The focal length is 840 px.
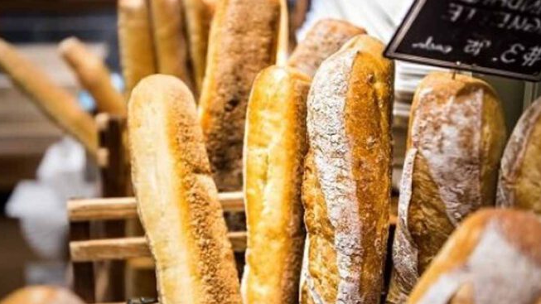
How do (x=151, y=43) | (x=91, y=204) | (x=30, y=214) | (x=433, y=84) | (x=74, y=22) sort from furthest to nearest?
1. (x=74, y=22)
2. (x=30, y=214)
3. (x=151, y=43)
4. (x=91, y=204)
5. (x=433, y=84)

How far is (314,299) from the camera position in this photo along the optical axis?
83cm

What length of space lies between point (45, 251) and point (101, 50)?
0.63m

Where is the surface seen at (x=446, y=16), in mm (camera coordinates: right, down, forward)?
(151, -117, 722)

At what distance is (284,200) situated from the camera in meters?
0.90

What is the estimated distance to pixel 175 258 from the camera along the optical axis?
86 cm

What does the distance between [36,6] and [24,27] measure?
0.27 feet

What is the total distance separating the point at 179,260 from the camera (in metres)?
0.86

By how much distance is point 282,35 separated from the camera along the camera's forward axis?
4.12 ft

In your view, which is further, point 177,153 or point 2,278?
point 2,278

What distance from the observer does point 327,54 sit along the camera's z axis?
3.49ft

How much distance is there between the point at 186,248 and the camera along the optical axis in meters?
0.86

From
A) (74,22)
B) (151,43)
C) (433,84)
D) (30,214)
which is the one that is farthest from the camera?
(74,22)

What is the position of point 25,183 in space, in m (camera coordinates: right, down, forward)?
(-0.71, 0.09, 2.42)

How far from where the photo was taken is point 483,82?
781 millimetres

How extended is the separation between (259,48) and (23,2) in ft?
5.16

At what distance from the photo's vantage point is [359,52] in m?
0.81

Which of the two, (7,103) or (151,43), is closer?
(151,43)

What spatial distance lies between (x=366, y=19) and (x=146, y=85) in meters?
0.48

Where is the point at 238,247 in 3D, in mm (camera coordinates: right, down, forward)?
(-42, 125, 1098)

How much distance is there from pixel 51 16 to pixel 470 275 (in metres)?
2.22

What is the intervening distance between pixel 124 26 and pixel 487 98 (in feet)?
3.17
